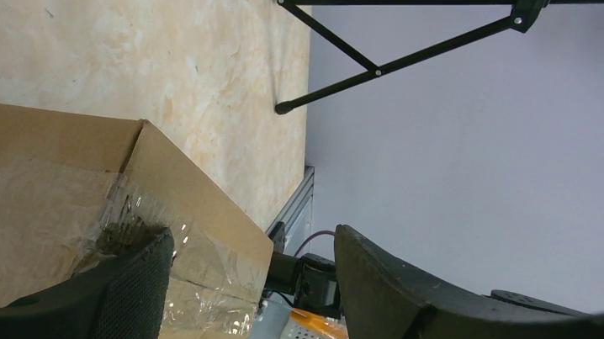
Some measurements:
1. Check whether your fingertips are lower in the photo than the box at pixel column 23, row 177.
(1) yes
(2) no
1
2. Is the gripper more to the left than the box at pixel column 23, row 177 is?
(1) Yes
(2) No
2
